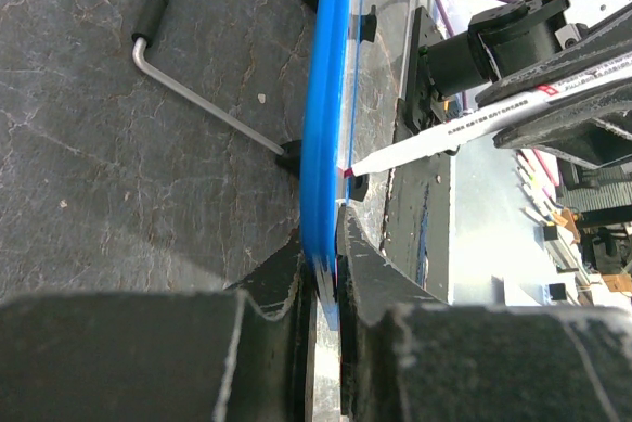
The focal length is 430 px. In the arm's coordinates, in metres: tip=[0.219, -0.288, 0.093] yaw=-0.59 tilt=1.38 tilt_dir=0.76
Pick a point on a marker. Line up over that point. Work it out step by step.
Marker: at (445, 137)
Spot straight below the gripper: (185, 254)
Gap right in the picture: about 0.032 m
Gap up in the picture: about 0.033 m
Picture right, in the arm's axes = (cos(yaw), sin(yaw)) = (cos(-0.59), sin(-0.59)) = (0.831, -0.556)
Picture up, in the arm's axes = (-sin(yaw), cos(yaw)) = (0.556, 0.831)
Move = gap right * picture right + gap up * picture up = 0.032 * (0.831, -0.556) + 0.033 * (0.556, 0.831) = (0.045, 0.010) m
New position = tip + move = (0.219, -0.288) + (0.045, 0.010) = (0.264, -0.278) m
Length of the move = sqrt(0.045^2 + 0.010^2) = 0.046 m
Lined up before the move (within 0.02 m)? 0.046 >= 0.02, so no
